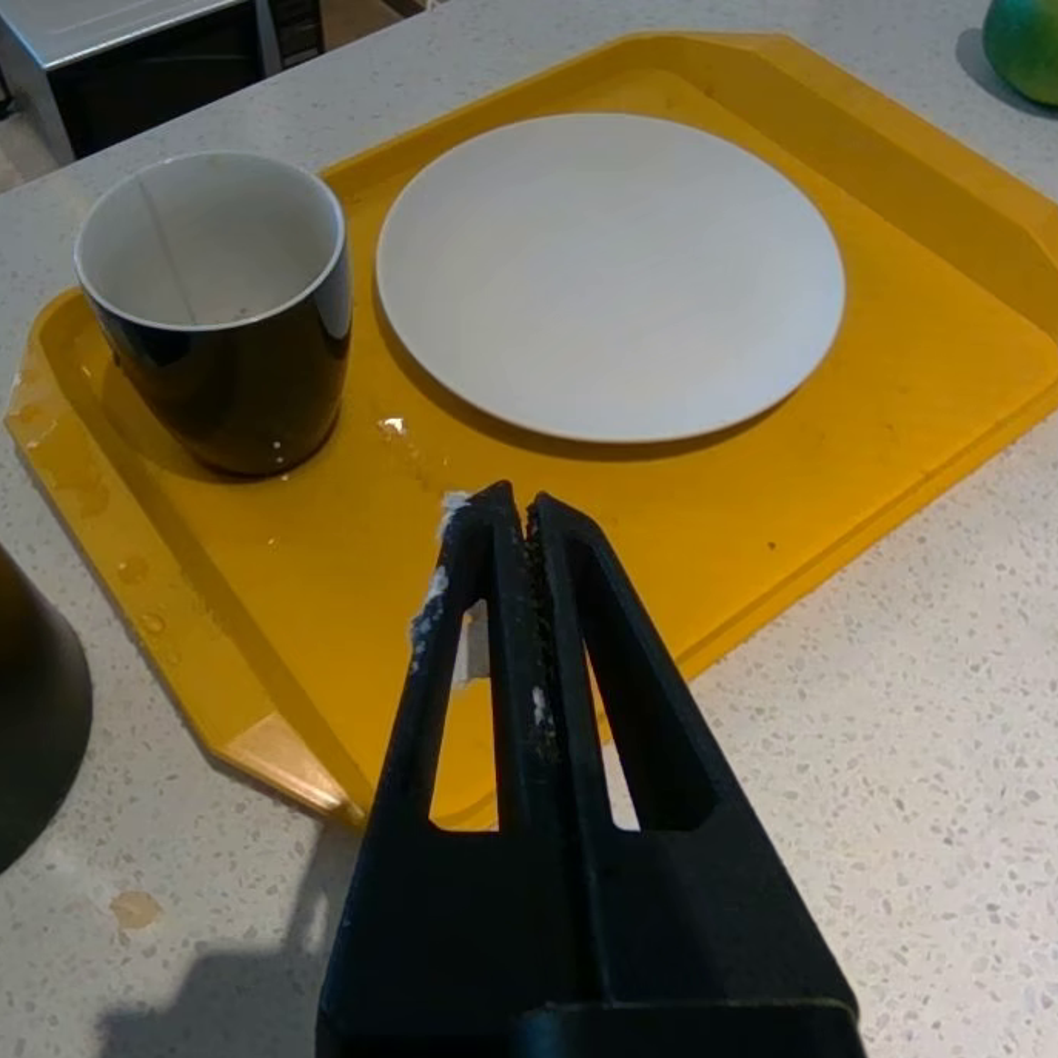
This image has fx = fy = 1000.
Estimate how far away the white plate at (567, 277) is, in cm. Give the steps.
Physical span: about 20.7 cm
Edges: (374, 277), (846, 277)
Span in pixels = 846 - 374 = 472 px
Depth = focal length * physical span / span in pixels = 1000 * 20.7 / 472 = 43.9 cm
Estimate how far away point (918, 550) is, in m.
0.386
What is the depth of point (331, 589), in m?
0.376
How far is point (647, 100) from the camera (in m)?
0.534
